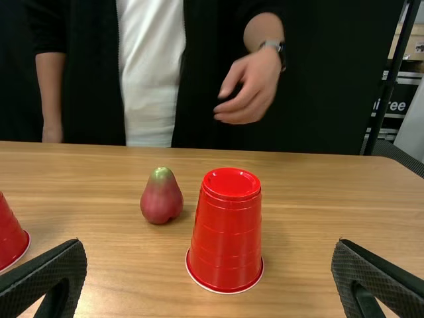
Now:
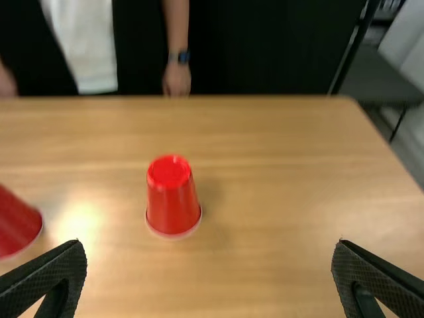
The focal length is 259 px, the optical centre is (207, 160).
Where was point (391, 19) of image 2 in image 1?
[401, 118]
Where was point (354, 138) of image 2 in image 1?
[407, 189]
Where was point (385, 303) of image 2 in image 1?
on the gripper
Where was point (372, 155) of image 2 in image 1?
out of view
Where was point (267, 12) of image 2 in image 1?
[288, 86]
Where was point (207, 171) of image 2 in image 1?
hidden
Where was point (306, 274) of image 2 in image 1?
out of view
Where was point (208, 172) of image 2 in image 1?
hidden
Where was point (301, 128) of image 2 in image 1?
[341, 177]
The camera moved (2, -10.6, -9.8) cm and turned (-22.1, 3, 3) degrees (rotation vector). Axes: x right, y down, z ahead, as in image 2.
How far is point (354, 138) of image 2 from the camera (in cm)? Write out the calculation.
Match in image 1: (407, 189)
Lens distortion: small
With the camera's turn undone = (407, 189) rotated by (22.1, -3, -3) degrees = (392, 78)
Disparity in y = 78 - 138 = -60 px
Pixels from centre = 78 - 160 = -82 px
Depth = (focal length * move down - pixels from centre * move ahead) / disparity = (259 * (-10.6) - (-82) * (-9.8)) / (-60) = (-2745.4 - 803.6) / (-60) = -3549 / (-60) = 59.1 cm
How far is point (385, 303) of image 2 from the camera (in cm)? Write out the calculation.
Match in image 1: it moves with the camera, so can't triangulate
Depth: about 6.7 cm
